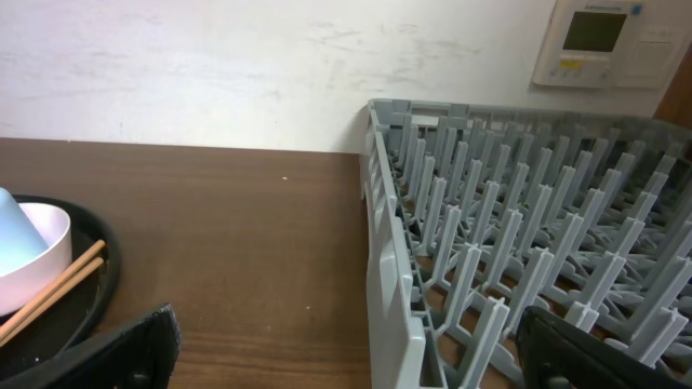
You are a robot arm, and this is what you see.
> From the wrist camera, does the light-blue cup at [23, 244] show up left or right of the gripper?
Looks like left.
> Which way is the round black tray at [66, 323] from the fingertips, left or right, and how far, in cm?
It comes to 23cm left.
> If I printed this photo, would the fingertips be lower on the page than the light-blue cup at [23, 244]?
Yes.
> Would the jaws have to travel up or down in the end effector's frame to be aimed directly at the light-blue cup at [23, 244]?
The gripper should go down.
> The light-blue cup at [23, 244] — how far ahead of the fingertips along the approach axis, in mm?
174mm forward.
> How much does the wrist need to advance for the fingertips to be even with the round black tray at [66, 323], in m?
Roughly 0.14m ahead of the tips.
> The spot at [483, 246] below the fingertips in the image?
No.
